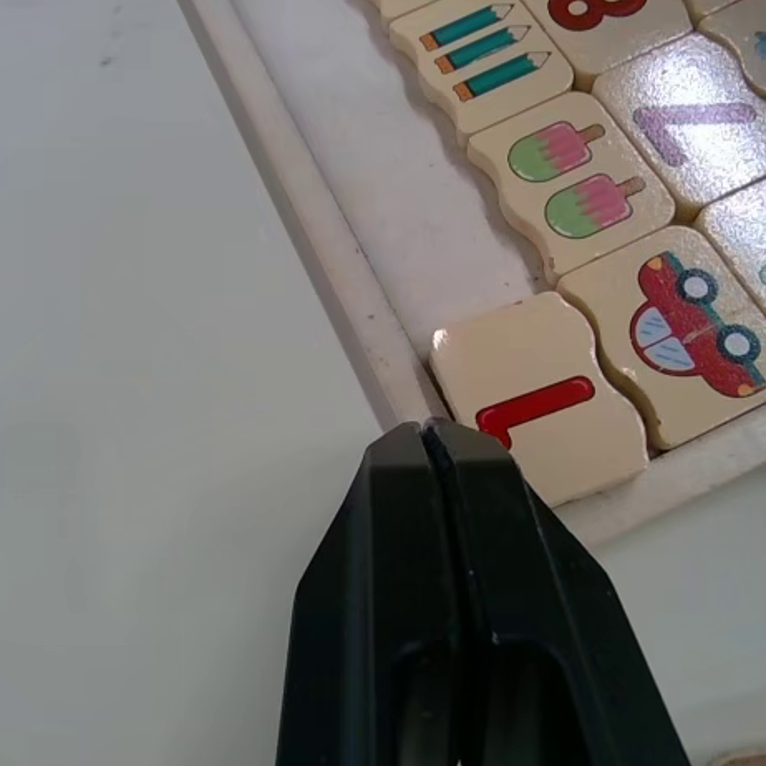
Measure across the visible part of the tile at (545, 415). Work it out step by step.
True span ≈ 3.6 cm
Edges: (491, 314), (588, 493)
Span in the image = √((588 − 491)² + (493 − 314)²) = 204 px
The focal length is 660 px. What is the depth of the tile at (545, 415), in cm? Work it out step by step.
Depth = focal length × true span / span in the image = 660 × 3.6 / 204 = 11.6 cm
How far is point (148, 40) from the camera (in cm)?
15.6
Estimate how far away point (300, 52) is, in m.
0.149
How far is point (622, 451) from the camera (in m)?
0.110
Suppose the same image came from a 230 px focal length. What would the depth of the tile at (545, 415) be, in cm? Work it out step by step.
Depth = focal length × true span / span in the image = 230 × 3.6 / 204 = 4.1 cm
